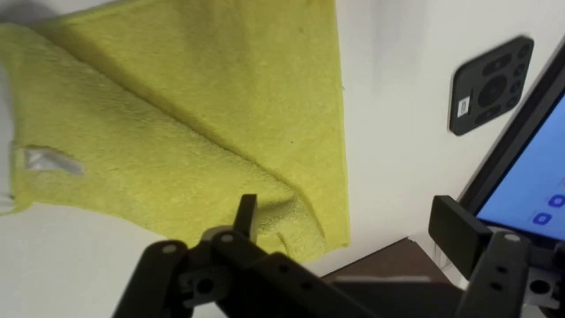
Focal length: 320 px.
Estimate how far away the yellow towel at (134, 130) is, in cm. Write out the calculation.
True size ~ 23.4 cm
Edge pixels: (16, 130), (342, 130)
Apparent size = 342 - 16 = 326 px
Depth = focal length * true size / apparent size = 320 * 23.4 / 326 = 23.0 cm
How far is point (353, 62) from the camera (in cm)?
25.6
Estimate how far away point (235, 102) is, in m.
0.23
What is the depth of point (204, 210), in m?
0.28
